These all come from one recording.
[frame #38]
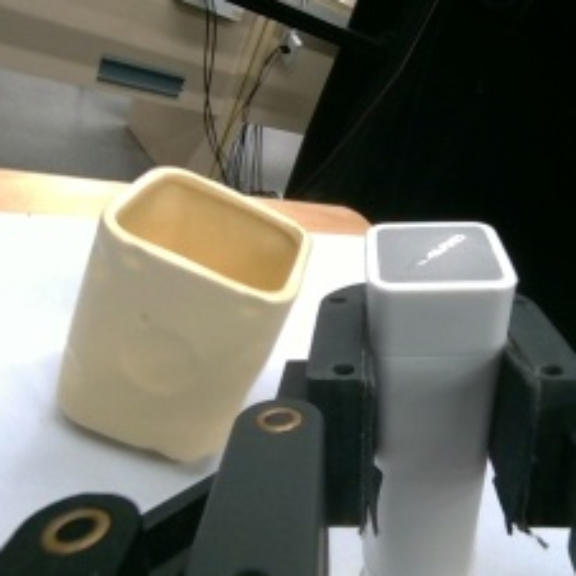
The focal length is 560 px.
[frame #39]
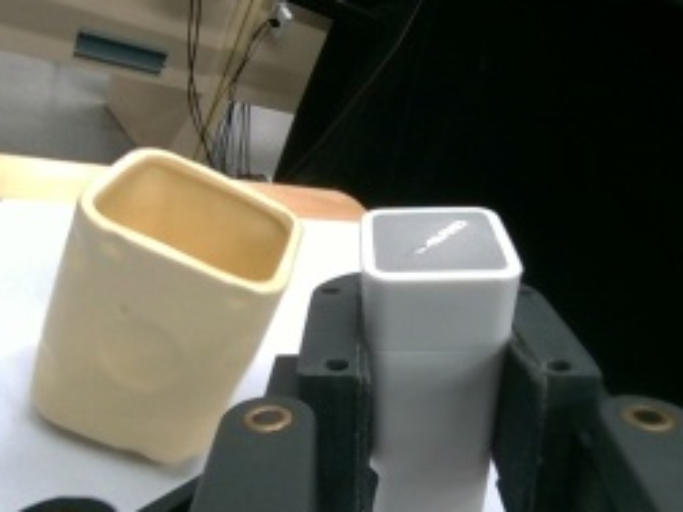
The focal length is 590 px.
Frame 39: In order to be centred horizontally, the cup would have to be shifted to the right.
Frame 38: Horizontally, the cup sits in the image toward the left.
